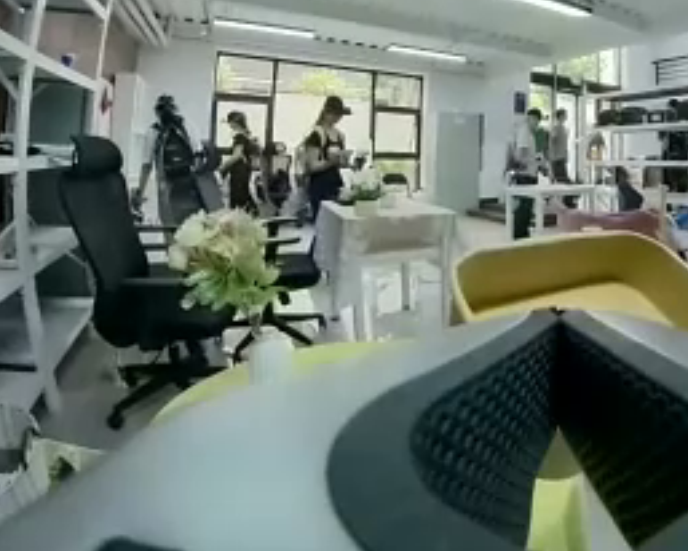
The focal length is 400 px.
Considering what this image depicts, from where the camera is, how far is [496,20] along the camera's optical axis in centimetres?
432.8

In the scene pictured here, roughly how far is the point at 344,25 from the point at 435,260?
405.3cm

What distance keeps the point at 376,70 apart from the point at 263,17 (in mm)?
1790

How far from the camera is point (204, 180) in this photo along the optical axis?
246.2 cm

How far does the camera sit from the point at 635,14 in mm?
3269

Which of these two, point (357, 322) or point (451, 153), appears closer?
point (357, 322)

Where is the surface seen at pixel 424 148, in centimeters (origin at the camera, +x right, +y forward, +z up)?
(106.5, 568.7, 178.6)

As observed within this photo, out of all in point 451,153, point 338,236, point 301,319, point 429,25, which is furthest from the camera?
point 451,153

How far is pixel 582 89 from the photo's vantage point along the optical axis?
4053 mm

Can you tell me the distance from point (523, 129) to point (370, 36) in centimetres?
263.5

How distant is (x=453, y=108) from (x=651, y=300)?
232.11 inches

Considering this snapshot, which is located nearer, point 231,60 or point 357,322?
point 357,322

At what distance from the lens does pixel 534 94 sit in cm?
457.9

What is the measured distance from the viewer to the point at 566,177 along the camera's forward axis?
450.5 cm

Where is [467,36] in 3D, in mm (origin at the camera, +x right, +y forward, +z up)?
(1457, 4774, 3234)

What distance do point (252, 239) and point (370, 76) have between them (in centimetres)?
603.9

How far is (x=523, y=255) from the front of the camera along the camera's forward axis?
0.805 feet

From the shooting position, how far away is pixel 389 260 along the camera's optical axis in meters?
2.332

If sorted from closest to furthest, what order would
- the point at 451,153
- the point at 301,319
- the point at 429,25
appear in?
the point at 301,319
the point at 429,25
the point at 451,153

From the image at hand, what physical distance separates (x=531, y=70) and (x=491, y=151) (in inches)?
51.85

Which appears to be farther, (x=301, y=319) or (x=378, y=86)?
(x=378, y=86)

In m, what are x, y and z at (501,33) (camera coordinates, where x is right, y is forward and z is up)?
(1.990, 4.744, 3.372)

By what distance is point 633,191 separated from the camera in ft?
11.131
